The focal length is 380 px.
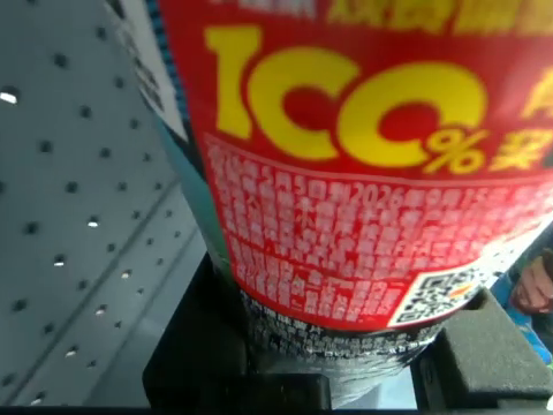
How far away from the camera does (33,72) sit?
0.12m

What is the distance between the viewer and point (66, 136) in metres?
0.14

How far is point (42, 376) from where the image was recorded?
0.562 ft

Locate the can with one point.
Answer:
(387, 173)

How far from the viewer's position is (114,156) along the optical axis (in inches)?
6.78

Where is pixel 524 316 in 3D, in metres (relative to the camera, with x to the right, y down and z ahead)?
(0.117, 0.051, 0.169)

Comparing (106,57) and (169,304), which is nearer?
(106,57)

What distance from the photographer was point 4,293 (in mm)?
139

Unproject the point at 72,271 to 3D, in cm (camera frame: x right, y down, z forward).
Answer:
(-9.0, 2.8, 16.9)

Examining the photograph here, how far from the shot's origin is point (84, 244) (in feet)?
0.56

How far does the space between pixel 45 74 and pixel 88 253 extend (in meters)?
0.08

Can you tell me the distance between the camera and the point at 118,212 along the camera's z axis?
0.614ft

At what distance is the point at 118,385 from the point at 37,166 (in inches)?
5.33

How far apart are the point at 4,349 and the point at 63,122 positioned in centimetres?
9.0

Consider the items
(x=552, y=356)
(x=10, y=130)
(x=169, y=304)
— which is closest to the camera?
(x=10, y=130)

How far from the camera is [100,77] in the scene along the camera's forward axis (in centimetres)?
14.9

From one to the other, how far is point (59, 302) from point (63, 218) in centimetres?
4.0

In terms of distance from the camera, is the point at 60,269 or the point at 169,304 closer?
the point at 60,269
